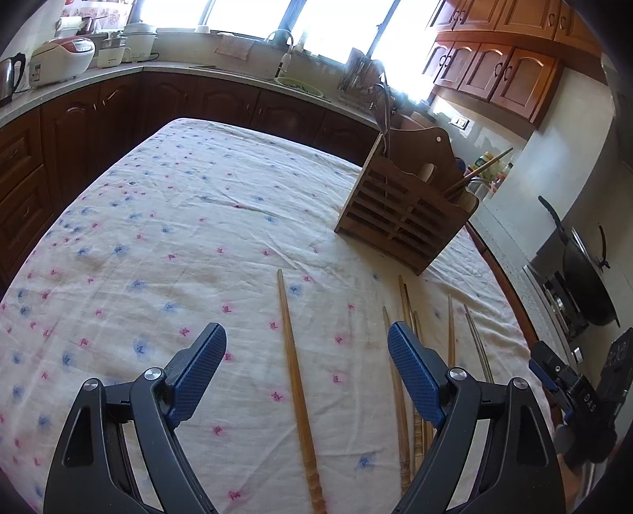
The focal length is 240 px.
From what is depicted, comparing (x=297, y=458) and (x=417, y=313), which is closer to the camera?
(x=297, y=458)

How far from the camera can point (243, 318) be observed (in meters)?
0.181

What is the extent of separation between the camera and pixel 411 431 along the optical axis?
154 mm

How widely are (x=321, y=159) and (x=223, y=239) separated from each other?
0.331m

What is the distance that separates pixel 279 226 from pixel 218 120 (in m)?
1.140

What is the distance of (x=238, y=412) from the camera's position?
0.129 meters

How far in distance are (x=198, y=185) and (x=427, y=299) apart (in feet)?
1.081

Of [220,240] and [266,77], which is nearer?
[220,240]

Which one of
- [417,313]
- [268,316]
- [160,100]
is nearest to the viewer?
[268,316]

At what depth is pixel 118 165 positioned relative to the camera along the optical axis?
0.250 metres

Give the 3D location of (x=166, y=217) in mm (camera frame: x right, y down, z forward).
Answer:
(-142, -43, 221)

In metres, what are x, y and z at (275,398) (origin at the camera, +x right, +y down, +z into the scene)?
(-0.020, 0.094, 0.146)

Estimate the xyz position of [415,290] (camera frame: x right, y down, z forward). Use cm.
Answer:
(14.3, 3.9, 29.3)

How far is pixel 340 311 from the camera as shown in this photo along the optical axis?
222 mm

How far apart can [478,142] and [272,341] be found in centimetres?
162.7

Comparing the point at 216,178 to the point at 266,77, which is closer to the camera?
the point at 216,178

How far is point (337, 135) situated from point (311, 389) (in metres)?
1.282

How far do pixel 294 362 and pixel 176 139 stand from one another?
405 millimetres

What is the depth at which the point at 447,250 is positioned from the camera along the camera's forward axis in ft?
1.391

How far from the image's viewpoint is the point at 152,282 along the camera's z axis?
16.8cm

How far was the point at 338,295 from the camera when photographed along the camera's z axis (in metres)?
0.237

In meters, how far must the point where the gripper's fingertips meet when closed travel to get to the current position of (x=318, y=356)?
0.066

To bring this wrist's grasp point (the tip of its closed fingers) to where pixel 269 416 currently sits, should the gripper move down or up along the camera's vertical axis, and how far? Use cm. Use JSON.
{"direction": "down", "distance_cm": 6.8}

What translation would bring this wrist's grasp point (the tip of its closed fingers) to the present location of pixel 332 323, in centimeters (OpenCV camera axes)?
(2.4, 2.1, 7.9)

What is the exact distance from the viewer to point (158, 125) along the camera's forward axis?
1033 mm

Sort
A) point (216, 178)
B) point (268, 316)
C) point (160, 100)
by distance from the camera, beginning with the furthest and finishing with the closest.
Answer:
point (160, 100), point (216, 178), point (268, 316)

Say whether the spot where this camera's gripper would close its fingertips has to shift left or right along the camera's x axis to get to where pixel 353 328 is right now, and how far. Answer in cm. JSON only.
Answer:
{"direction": "right", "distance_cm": 4.5}
